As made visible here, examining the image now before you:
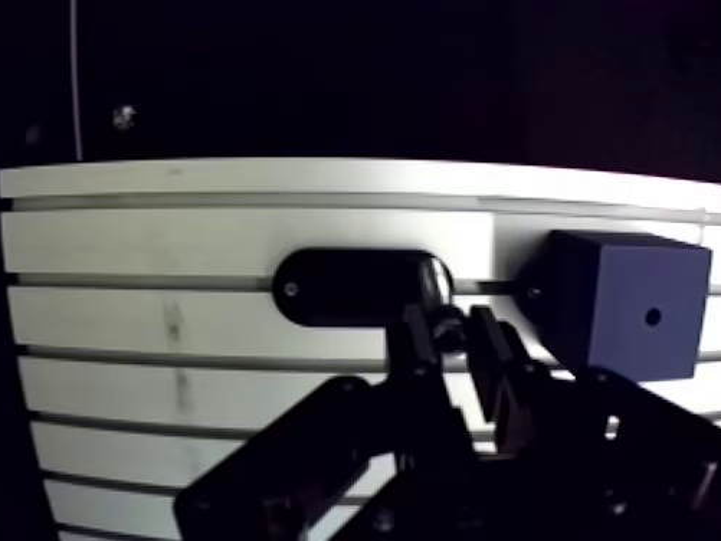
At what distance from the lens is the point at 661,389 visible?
347mm

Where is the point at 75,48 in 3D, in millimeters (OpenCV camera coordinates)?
(-179, -141, 295)

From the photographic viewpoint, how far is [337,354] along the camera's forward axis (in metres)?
0.333

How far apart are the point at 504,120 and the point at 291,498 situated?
270 millimetres

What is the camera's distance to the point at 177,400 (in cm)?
33.6

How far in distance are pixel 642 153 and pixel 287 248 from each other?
9.21 inches

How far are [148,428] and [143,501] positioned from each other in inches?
2.43

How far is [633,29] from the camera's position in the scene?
304 mm

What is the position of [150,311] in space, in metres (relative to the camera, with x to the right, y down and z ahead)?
(-0.130, 0.025, 0.324)

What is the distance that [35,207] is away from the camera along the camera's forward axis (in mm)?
314

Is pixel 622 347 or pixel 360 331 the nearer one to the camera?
pixel 622 347

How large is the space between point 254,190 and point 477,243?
134mm

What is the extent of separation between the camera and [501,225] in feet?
1.054

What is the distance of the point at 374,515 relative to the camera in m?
0.091

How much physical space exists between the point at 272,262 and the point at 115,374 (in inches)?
5.15

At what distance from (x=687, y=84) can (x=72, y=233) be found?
16.36 inches

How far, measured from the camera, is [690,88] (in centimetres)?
31.2

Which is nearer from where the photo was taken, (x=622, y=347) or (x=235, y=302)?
(x=622, y=347)

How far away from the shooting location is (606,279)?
25.7cm

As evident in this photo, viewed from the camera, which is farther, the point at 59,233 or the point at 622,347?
the point at 59,233

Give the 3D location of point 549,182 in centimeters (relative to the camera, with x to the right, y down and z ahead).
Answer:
(11.4, -5.3, 31.7)
